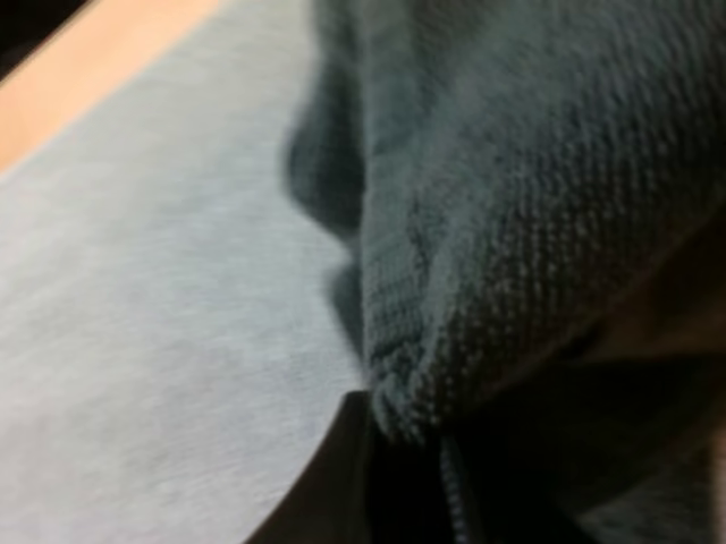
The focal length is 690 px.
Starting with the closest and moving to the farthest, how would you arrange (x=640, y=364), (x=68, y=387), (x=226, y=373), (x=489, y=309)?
(x=489, y=309), (x=640, y=364), (x=226, y=373), (x=68, y=387)

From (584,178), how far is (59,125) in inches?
11.61

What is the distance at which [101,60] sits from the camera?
0.334m

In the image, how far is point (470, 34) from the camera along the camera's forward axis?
0.184 m

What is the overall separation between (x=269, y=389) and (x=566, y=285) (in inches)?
5.72

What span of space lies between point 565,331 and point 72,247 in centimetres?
26.5

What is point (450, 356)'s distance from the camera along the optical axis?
127 millimetres

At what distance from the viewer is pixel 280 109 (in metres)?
0.266

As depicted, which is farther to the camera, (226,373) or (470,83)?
(226,373)

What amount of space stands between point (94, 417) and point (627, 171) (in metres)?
0.256

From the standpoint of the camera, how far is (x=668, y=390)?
0.564ft

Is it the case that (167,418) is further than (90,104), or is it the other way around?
(90,104)

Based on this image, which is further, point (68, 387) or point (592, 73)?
point (68, 387)

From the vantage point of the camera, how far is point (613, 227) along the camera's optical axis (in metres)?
0.135

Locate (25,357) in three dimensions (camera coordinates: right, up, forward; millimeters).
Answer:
(-169, -37, 341)

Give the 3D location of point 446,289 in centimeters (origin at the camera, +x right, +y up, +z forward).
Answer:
(1.5, -0.1, 13.9)

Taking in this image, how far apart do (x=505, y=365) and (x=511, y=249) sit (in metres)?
0.023

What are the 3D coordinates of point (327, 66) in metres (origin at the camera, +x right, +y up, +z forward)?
(-0.016, 0.079, 0.253)

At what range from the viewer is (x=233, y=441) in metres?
0.260

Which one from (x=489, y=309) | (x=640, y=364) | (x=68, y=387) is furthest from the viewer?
(x=68, y=387)

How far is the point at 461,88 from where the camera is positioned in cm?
17.9

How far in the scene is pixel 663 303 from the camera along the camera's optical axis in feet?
0.548

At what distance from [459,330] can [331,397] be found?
0.115 meters
